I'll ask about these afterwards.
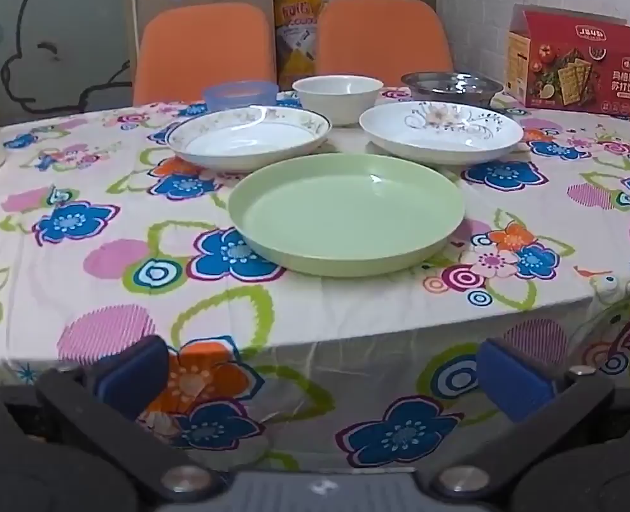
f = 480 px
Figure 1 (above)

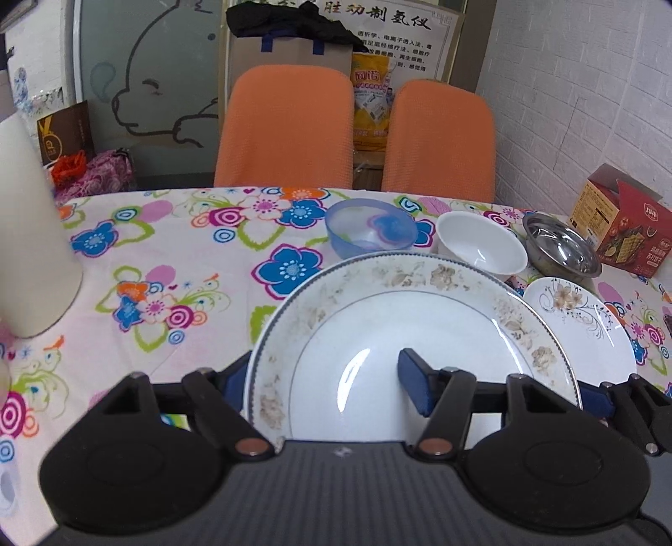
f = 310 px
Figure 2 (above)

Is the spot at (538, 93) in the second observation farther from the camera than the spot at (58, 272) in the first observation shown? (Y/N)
Y
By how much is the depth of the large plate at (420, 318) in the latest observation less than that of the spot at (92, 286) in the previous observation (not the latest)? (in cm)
12.4 cm
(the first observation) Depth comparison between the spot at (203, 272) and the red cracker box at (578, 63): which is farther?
the red cracker box at (578, 63)
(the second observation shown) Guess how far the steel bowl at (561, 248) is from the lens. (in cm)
39.4 cm
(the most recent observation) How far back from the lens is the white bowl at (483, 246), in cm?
36.6 cm
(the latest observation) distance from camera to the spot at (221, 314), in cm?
26.4 cm
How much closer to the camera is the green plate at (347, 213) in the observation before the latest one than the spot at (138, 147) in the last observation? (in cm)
76.8 cm
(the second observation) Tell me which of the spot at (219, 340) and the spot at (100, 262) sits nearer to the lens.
the spot at (219, 340)
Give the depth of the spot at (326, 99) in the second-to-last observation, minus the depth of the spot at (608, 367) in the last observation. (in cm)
26.9 cm
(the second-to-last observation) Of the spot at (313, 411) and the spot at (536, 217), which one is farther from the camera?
the spot at (536, 217)
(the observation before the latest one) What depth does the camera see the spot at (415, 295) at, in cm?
28.0 cm
